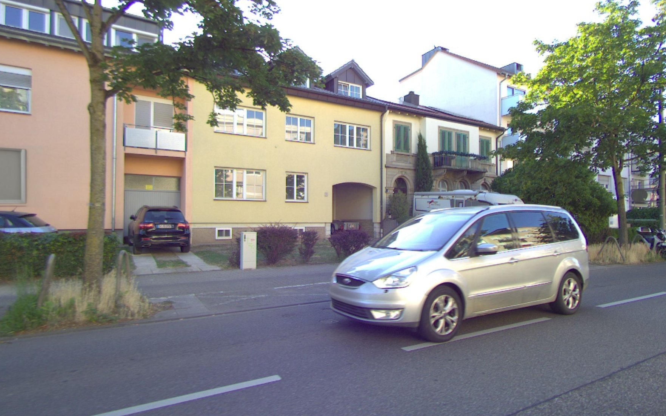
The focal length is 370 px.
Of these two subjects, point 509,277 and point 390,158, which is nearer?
point 509,277

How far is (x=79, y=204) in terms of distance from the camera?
1473 centimetres

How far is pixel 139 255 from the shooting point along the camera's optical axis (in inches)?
470

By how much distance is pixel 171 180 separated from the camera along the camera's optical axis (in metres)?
21.1

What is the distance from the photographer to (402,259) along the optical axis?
198 inches

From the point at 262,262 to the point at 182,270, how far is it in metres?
2.40

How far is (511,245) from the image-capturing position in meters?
5.09

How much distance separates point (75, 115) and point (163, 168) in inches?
156

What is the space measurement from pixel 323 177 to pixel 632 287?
574 inches

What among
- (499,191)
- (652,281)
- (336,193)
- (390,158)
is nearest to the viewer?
(652,281)

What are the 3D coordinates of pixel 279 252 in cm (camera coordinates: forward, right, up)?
(1157, -169, -134)

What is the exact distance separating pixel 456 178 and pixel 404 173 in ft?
14.3

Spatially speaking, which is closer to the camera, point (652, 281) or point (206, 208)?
point (652, 281)

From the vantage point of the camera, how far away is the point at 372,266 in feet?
17.4

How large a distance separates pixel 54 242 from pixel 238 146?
34.3 feet

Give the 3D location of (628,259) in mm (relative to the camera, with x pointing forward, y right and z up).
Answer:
(14072, 11109, -1855)

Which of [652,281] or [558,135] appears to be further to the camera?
[558,135]

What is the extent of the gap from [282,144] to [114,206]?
8.17m

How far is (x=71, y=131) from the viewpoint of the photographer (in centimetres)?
1464

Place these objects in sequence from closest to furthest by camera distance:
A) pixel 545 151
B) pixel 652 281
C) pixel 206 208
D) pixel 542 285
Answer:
pixel 542 285, pixel 652 281, pixel 545 151, pixel 206 208

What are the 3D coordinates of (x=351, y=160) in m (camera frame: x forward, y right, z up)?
(21.56, 1.08, 2.62)

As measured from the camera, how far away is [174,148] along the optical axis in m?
16.7

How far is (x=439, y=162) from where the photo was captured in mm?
23180
